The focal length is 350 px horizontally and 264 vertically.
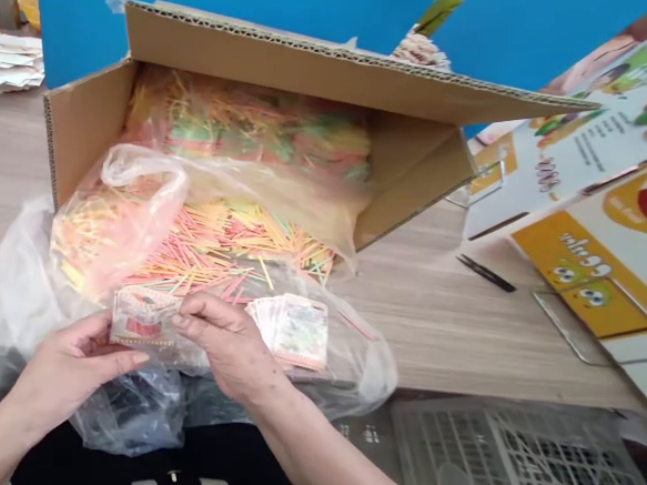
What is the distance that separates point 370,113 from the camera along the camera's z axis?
61.6cm

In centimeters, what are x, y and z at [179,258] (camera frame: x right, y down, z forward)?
(-17.7, 2.9, 42.0)

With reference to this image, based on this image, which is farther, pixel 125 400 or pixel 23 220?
pixel 125 400

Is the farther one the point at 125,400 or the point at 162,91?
the point at 162,91

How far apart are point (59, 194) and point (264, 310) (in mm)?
313

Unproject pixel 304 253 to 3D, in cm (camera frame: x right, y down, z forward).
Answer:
(-2.9, 2.2, 54.3)

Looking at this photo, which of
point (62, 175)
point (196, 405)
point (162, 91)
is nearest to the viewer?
point (62, 175)

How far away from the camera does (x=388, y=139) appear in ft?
1.960

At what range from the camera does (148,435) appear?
34.0cm

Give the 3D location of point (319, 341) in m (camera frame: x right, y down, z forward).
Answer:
(-0.008, 0.162, 0.471)

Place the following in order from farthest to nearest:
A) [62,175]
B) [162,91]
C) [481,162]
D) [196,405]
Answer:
[481,162] → [196,405] → [162,91] → [62,175]

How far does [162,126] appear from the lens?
15.97 inches

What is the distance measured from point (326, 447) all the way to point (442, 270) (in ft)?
1.614

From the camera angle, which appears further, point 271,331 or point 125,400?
point 271,331

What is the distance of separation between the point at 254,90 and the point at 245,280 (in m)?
0.361

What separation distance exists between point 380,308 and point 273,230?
0.707ft

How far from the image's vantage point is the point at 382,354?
1.653 ft

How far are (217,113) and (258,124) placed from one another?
0.069 meters

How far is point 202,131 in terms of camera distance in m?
0.443

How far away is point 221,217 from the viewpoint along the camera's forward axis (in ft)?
1.503

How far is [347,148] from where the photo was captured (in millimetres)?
596

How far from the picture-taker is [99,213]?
0.361m

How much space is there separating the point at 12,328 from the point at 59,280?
0.255ft
